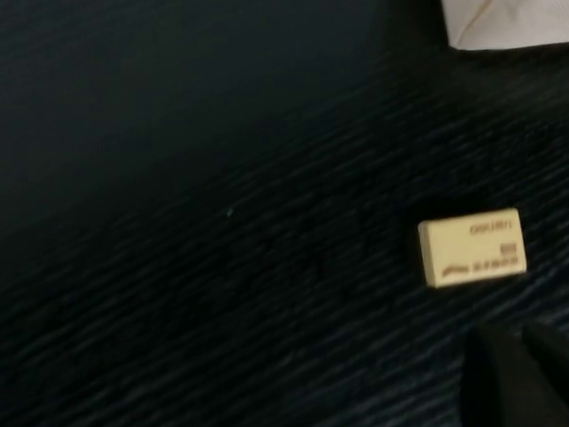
the eraser near (472, 246) observed depth (millimeters) ... 203
point (546, 126) observed depth (millimeters) ... 219
point (28, 237) observed depth (millimeters) ... 203
point (468, 4) observed depth (millimeters) ... 198
point (430, 339) observed depth (millimeters) ... 210
point (38, 264) observed depth (millimeters) ... 203
